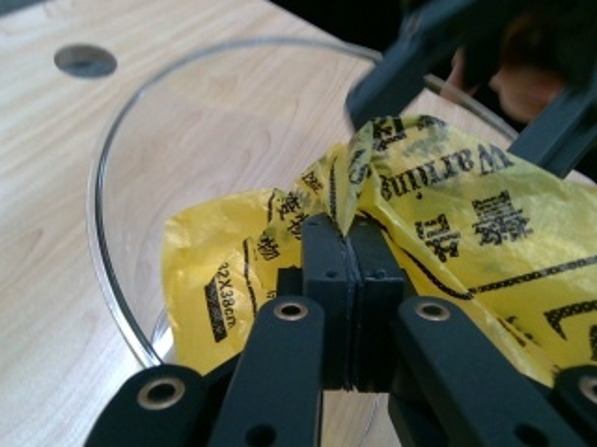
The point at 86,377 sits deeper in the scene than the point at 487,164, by 107 mm.
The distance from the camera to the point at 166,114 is 336 mm.
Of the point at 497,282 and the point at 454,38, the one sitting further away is the point at 454,38.
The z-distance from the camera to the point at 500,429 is 49 mm.
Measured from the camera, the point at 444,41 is 152 mm away.
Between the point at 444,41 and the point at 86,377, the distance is 230 mm.
